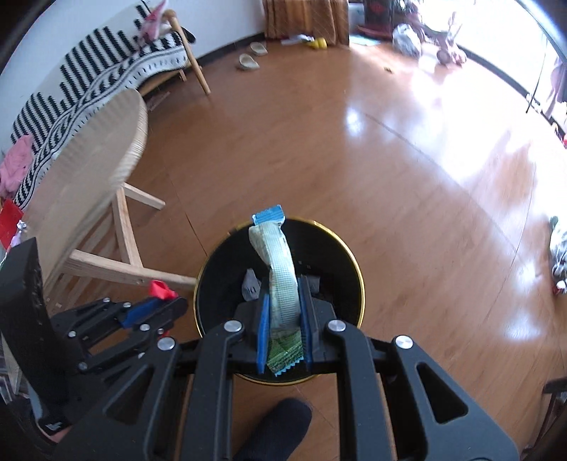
The distance from the camera to the spot at pixel 359,312 is 25.6 centimetres.
The distance from the camera to the spot at pixel 334,247 is 32.2 centimetres.
The distance from the camera to the spot at pixel 447,222 is 53.4 centimetres.
The distance from the camera to the spot at pixel 410,295 is 47.9 centimetres.
